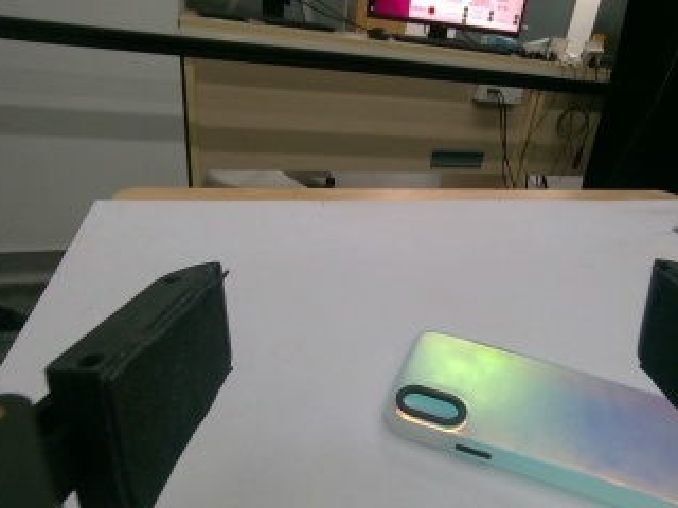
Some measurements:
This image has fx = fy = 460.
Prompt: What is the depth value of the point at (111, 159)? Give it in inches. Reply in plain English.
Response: Along the camera's viewing axis, the point at (111, 159) is 54.0 inches out.

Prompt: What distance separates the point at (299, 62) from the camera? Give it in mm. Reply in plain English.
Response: In camera coordinates, the point at (299, 62) has a depth of 1090 millimetres.

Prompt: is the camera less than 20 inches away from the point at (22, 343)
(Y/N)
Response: Y

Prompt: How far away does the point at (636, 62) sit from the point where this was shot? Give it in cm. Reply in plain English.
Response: From where the picture was taken, the point at (636, 62) is about 132.6 centimetres away.

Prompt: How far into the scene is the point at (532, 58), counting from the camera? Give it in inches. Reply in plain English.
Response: Along the camera's viewing axis, the point at (532, 58) is 63.4 inches out.

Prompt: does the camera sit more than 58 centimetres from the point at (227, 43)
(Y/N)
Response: Y

